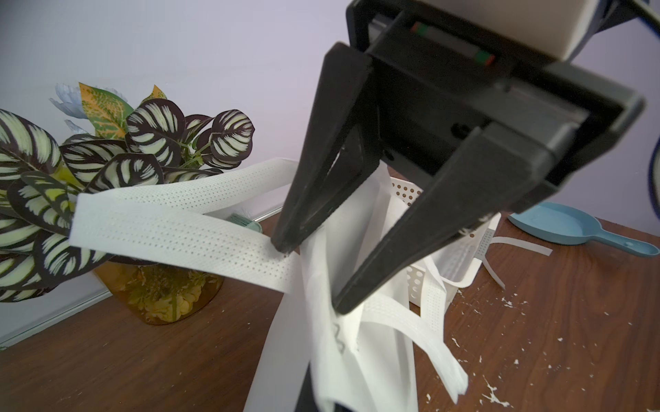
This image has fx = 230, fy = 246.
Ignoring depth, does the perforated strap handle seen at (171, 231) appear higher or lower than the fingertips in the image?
Higher
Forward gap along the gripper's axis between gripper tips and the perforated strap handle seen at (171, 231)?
2.1 cm
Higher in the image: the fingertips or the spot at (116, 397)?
The fingertips
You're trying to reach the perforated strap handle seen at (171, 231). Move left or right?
Left
